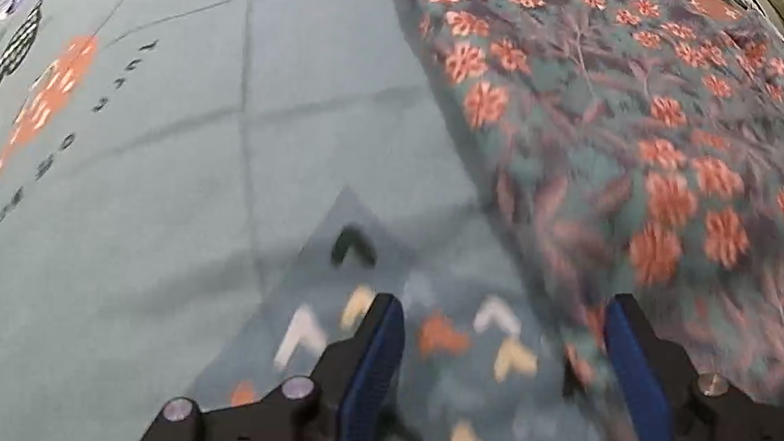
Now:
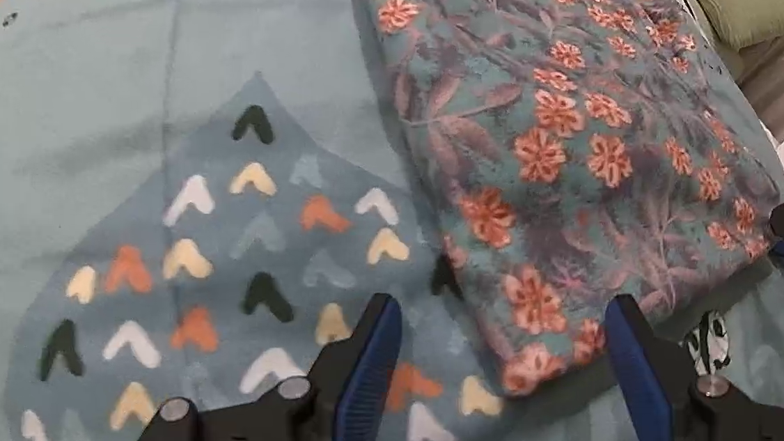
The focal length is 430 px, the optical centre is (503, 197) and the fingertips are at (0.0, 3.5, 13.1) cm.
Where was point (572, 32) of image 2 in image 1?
[666, 81]
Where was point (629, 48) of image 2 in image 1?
[724, 86]
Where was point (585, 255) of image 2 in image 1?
[709, 342]
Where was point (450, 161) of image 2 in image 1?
[570, 277]
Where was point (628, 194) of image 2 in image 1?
[745, 269]
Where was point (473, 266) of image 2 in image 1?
[601, 377]
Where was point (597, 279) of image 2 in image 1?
[727, 363]
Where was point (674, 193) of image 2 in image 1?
out of view
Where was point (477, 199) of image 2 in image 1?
[599, 309]
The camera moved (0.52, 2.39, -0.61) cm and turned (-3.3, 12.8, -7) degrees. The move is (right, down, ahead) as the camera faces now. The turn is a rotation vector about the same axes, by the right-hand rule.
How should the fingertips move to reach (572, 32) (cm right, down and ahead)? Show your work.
Same point in image 1: (666, 81)
Lens distortion: too large to triangulate
Depth by eye: about 20.8 cm
Right of the camera: about 3.6 cm
Down from the camera: about -8.5 cm
Offset = (right, down, depth) - fingertips = (3.6, -8.5, 20.8) - (0.0, 3.5, 13.1) = (3.6, -12.0, 7.7) cm
Between the fingers? no
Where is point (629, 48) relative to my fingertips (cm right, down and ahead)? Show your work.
Same point in image 1: (724, 86)
Lens distortion: too large to triangulate
Depth by eye: about 22.6 cm
Right of the camera: about 7.2 cm
Down from the camera: about -8.5 cm
Offset = (right, down, depth) - fingertips = (7.2, -8.5, 22.6) - (0.0, 3.5, 13.1) = (7.2, -12.0, 9.5) cm
Between the fingers? no
